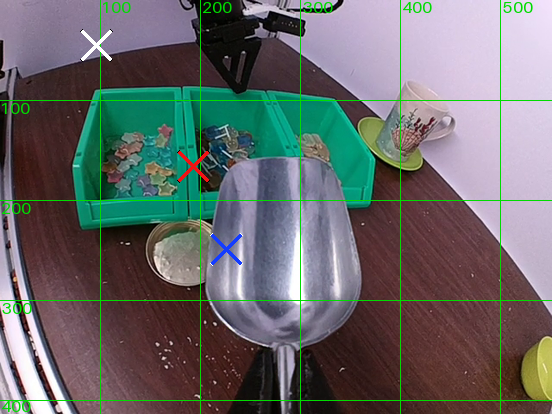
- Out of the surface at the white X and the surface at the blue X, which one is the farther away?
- the surface at the white X
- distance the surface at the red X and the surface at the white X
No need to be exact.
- 19 in
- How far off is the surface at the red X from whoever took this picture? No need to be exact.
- 11 in
